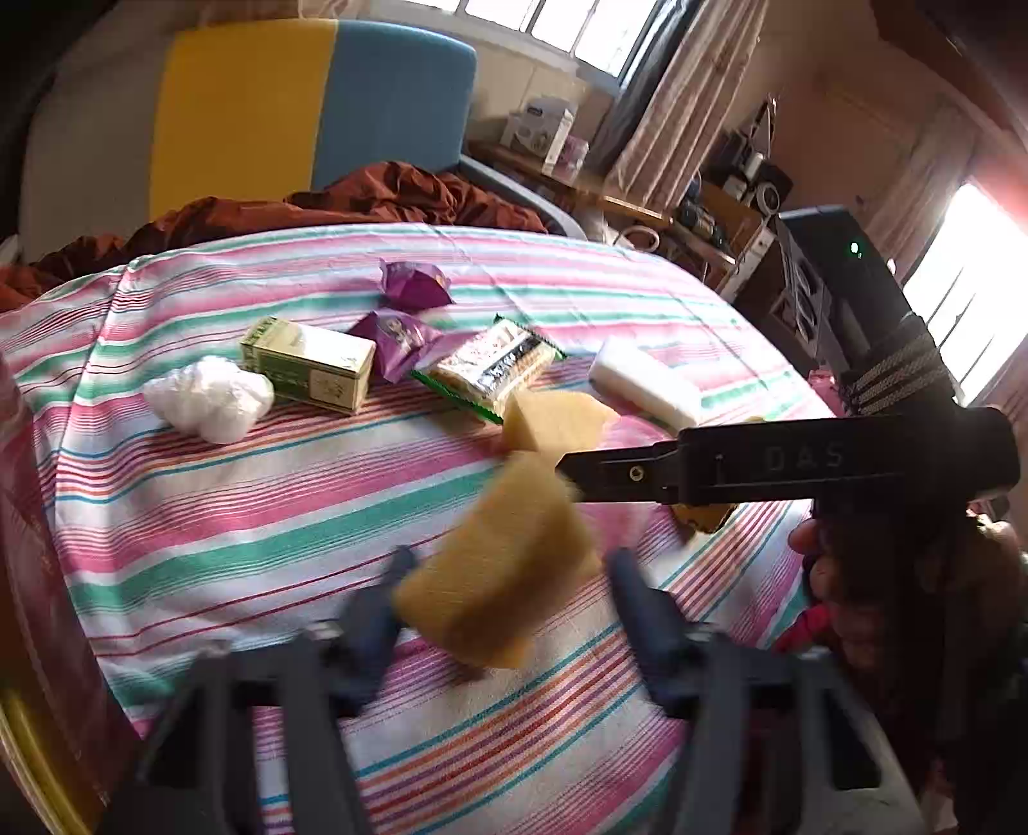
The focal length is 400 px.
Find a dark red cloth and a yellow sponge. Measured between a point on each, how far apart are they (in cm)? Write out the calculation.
Dark red cloth: at (383, 193), depth ≈ 45.8 cm
Yellow sponge: at (554, 424), depth ≈ 19.8 cm
Offset across the image ≈ 41.0 cm
Depth offset = 45.8 - 19.8 = 26.0 cm
Distance = √(offset across the image² + depth offset²) = √(41.0² + 26.0²) = 48.5 cm
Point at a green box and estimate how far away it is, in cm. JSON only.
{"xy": [319, 367], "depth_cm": 17.6}
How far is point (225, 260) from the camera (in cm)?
25.0
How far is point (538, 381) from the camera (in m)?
0.278
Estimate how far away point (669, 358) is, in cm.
38.6
